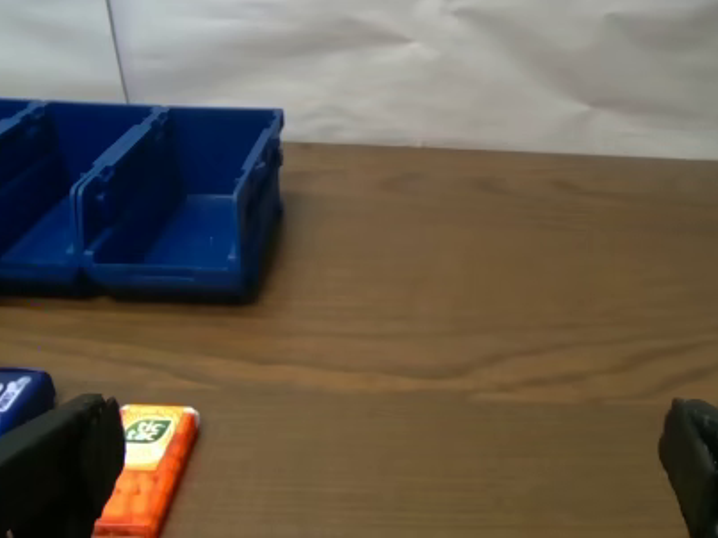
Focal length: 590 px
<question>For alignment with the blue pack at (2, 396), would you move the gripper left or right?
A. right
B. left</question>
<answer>B. left</answer>
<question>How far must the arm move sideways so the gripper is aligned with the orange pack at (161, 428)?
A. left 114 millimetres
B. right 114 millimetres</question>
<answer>A. left 114 millimetres</answer>
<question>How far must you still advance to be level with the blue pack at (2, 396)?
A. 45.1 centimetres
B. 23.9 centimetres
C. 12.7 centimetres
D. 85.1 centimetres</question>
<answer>C. 12.7 centimetres</answer>
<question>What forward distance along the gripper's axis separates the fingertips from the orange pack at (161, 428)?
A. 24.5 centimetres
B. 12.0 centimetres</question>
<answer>B. 12.0 centimetres</answer>
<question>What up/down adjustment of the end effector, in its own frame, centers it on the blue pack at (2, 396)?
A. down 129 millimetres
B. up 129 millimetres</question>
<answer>A. down 129 millimetres</answer>
